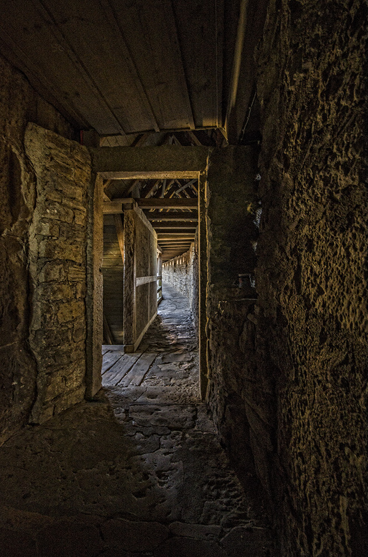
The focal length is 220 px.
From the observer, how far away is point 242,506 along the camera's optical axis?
1.33 metres

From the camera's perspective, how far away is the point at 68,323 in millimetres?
2172

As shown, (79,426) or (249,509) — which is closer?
(249,509)

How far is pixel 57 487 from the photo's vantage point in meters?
1.44

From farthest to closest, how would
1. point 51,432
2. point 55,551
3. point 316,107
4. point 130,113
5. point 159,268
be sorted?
1. point 159,268
2. point 130,113
3. point 51,432
4. point 55,551
5. point 316,107

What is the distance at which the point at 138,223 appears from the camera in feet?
15.5

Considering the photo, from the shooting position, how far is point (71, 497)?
139 cm

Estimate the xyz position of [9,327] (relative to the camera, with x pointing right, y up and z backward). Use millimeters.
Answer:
(-1456, -410, -1815)

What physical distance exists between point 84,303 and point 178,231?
16.5 ft

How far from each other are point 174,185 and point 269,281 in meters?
6.57

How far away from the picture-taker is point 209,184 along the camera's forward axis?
7.12 feet

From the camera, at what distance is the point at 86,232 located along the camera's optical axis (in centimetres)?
236

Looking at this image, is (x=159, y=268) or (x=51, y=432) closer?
(x=51, y=432)

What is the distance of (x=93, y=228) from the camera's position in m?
2.41

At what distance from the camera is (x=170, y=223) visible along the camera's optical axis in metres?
6.07

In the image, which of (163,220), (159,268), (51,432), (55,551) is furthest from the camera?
(159,268)

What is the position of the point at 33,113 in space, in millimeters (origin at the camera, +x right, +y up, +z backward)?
(-1368, 1494, -1976)

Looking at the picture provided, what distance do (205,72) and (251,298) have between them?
1857mm

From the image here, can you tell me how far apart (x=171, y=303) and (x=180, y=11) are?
10240mm

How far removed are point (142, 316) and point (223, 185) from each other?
3925 millimetres

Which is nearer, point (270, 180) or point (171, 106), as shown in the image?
point (270, 180)

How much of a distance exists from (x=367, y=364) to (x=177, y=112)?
256 centimetres

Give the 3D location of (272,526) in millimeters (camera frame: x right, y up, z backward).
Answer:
(488, -1364, -1201)
